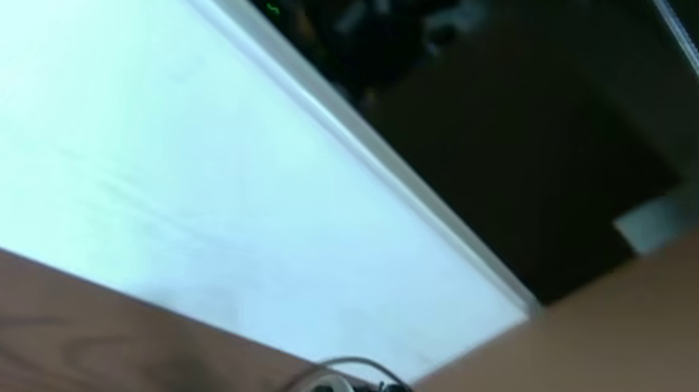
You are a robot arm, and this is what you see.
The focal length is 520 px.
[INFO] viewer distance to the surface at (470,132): 106.6 cm.
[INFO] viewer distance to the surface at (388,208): 71.6 cm.
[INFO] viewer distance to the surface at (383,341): 100.1 cm.
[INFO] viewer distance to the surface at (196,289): 72.1 cm.
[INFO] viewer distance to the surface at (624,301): 100.6 cm.
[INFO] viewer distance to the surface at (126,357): 62.4 cm.
